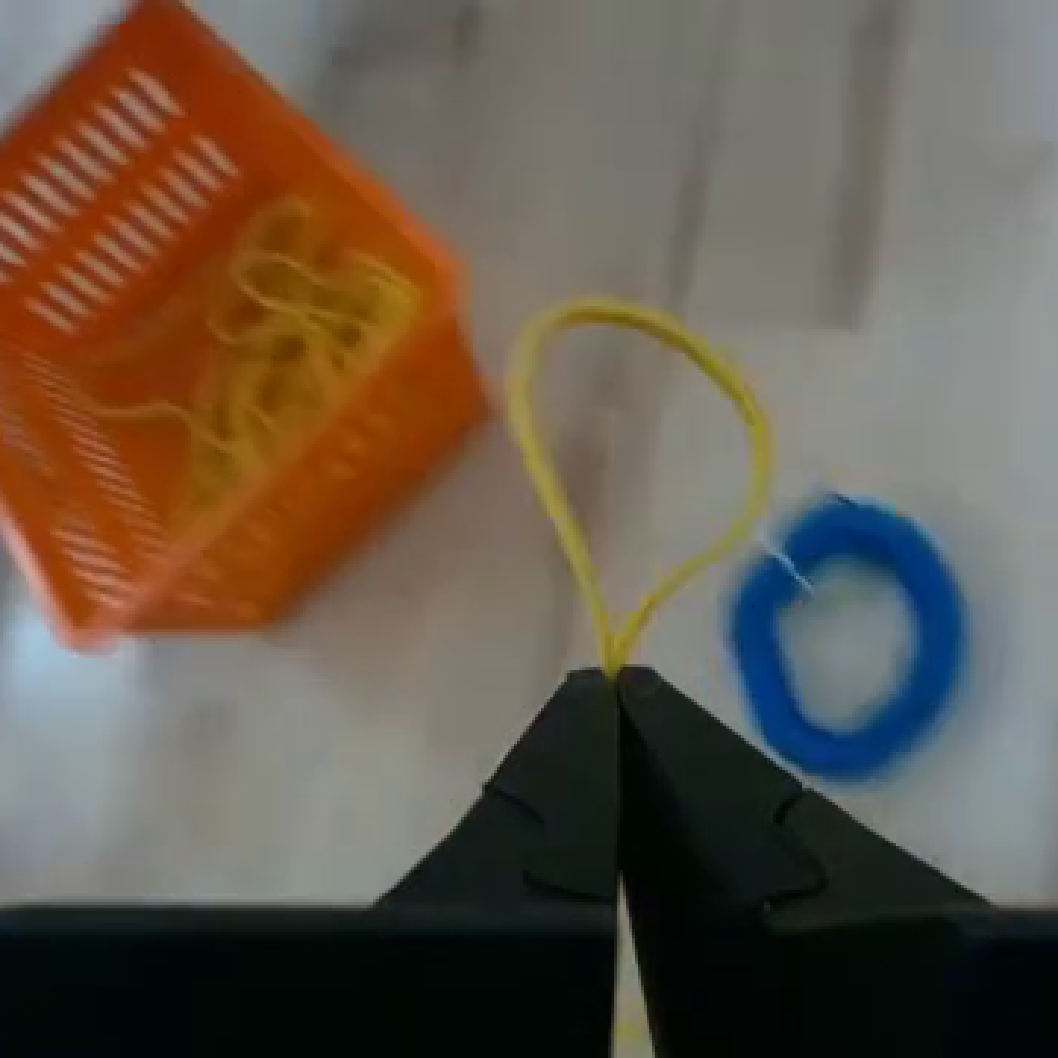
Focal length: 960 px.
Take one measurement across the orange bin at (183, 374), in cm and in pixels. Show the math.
Real span: about 11.0 cm
Edges: (0, 519), (353, 166)
Span in pixels = sqrt((353 - 0)^2 + (519 - 166)^2) = 499 px
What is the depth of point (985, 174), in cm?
22.1
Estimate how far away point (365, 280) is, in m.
0.254
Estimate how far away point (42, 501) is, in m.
0.225
